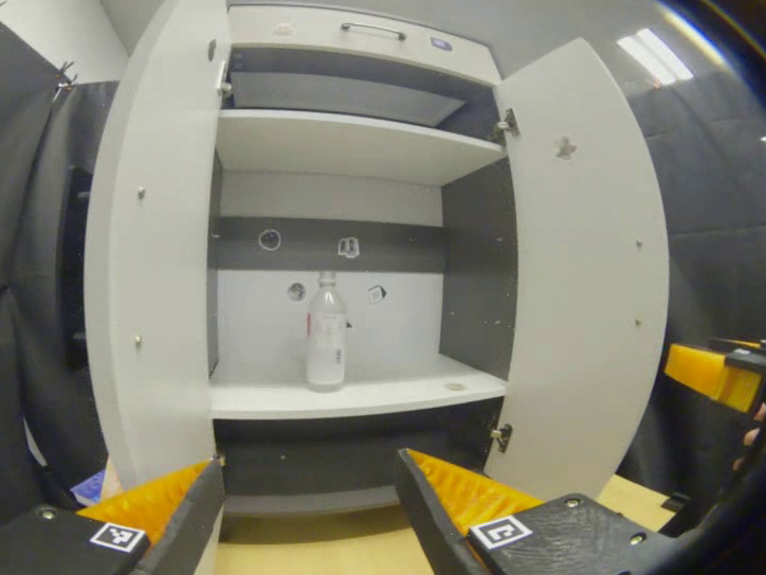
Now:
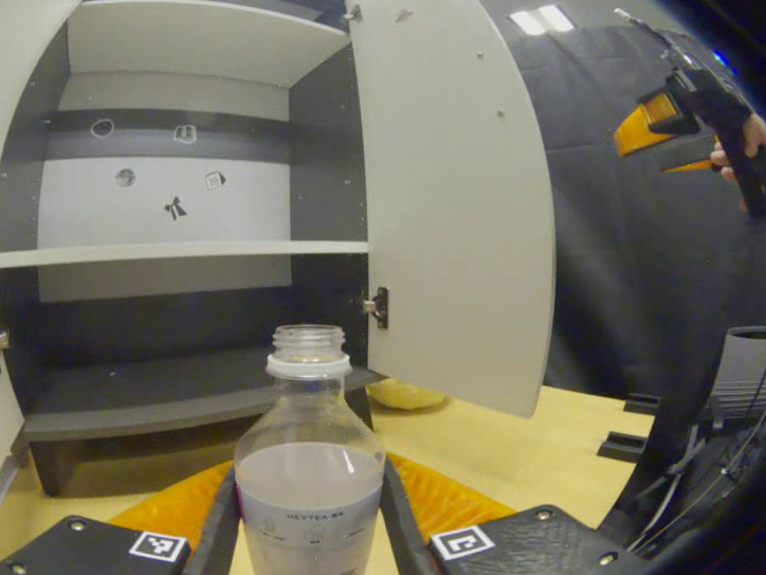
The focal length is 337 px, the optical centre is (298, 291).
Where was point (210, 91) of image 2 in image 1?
[367, 197]
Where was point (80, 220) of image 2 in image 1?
[258, 330]
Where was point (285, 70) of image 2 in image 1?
[438, 171]
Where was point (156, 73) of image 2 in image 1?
[311, 177]
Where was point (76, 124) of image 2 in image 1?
[243, 233]
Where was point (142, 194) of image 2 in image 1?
[312, 307]
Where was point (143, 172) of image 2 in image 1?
[312, 286]
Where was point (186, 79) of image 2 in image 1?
[343, 184]
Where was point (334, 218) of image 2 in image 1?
[481, 345]
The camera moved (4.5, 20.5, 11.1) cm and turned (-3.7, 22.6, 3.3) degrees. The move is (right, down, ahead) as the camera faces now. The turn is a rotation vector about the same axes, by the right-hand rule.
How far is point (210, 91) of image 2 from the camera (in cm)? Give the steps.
Same point in image 1: (367, 197)
Lens distortion: too large to triangulate
Estimated depth ≈ 59.6 cm
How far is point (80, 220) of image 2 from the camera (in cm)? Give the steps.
Same point in image 1: (258, 330)
Lens distortion: too large to triangulate
Estimated depth ≈ 51.6 cm
